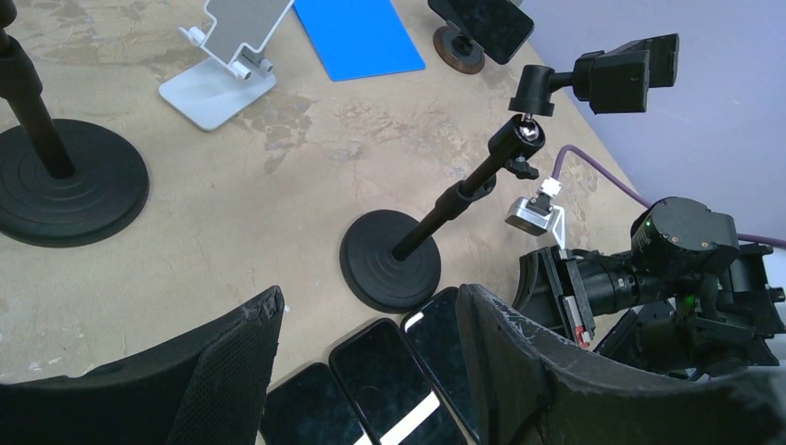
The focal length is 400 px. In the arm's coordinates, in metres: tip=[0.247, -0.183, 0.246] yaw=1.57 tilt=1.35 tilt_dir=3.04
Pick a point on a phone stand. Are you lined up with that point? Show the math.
Phone stand: pixel (252, 22)
Spot straight below the gripper: (277, 376)
Gap right in the picture: about -0.080 m
Gap up in the picture: about 0.288 m
Picture right, in the arm's axes = (cos(yaw), sin(yaw)) = (cos(1.57), sin(1.57)) = (0.001, 1.000)
Picture up, in the arm's axes = (-sin(yaw), cos(yaw)) = (-1.000, 0.001)
Move = gap right * picture right + gap up * picture up = -0.080 * (0.001, 1.000) + 0.288 * (-1.000, 0.001) = (-0.288, -0.080) m
Goal = tip + move = (0.247, -0.183) + (-0.288, -0.080) = (-0.041, -0.263) m
Length of the move = sqrt((-0.288)^2 + (-0.080)^2) = 0.299 m
Lined up (within 0.02 m)? 0.299 >= 0.02, so no
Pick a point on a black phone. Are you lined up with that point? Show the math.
Black phone: pixel (383, 380)
Spot straight below the gripper: (277, 376)
Gap right in the picture: about 0.093 m
Gap up in the picture: about 0.001 m
Picture right, in the arm's axes = (cos(yaw), sin(yaw)) = (cos(1.57), sin(1.57)) = (0.001, 1.000)
Picture up, in the arm's axes = (-sin(yaw), cos(yaw)) = (-1.000, 0.001)
Move = gap right * picture right + gap up * picture up = 0.093 * (0.001, 1.000) + 0.001 * (-1.000, 0.001) = (-0.001, 0.093) m
Goal = tip + move = (0.247, -0.183) + (-0.001, 0.093) = (0.246, -0.090) m
Length of the move = sqrt((-0.001)^2 + 0.093^2) = 0.093 m
Lined up (within 0.02 m)? 0.093 >= 0.02, so no
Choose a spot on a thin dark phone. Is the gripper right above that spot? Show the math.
Thin dark phone: pixel (429, 324)
Spot straight below the gripper: (277, 376)
Gap right in the picture: about 0.142 m
Gap up in the picture: about 0.057 m
Picture right, in the arm's axes = (cos(yaw), sin(yaw)) = (cos(1.57), sin(1.57)) = (0.001, 1.000)
Picture up, in the arm's axes = (-sin(yaw), cos(yaw)) = (-1.000, 0.001)
Move = gap right * picture right + gap up * picture up = 0.142 * (0.001, 1.000) + 0.057 * (-1.000, 0.001) = (-0.057, 0.142) m
Goal = tip + move = (0.247, -0.183) + (-0.057, 0.142) = (0.190, -0.041) m
Length of the move = sqrt((-0.057)^2 + 0.142^2) = 0.153 m
Lined up (within 0.02 m)? 0.153 >= 0.02, so no
